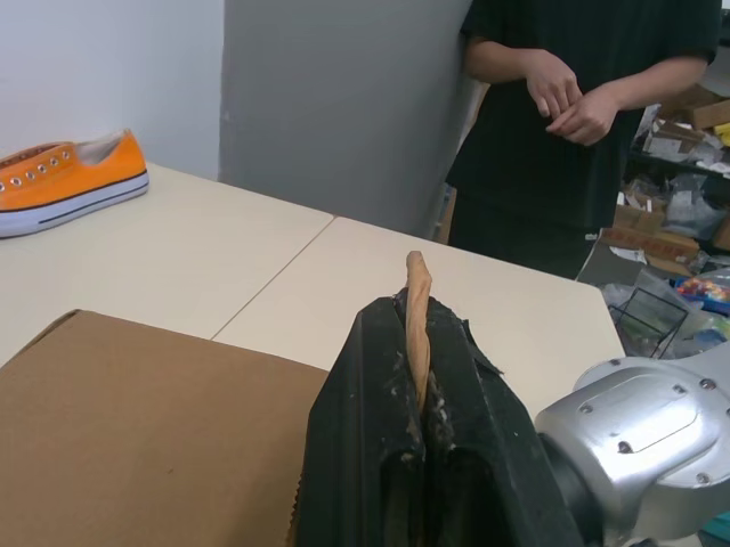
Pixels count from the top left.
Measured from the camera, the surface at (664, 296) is 52 inches away.
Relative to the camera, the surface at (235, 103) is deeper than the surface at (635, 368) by 28 inches.
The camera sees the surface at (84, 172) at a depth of 21 inches.
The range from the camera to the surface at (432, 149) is 38 inches.
